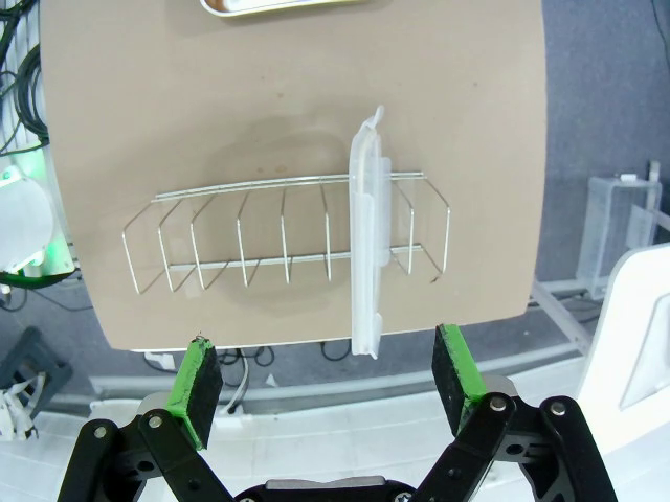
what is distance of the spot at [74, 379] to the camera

1608 mm

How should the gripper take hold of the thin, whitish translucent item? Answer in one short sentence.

Pinch it gently across its thin sides and lift it straight up so it doesn't catch on the wires.

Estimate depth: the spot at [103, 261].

421 mm

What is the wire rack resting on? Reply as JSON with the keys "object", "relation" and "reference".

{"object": "wire rack", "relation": "on", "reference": "brown tabletop"}

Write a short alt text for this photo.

Robot gripper facing a wire rack

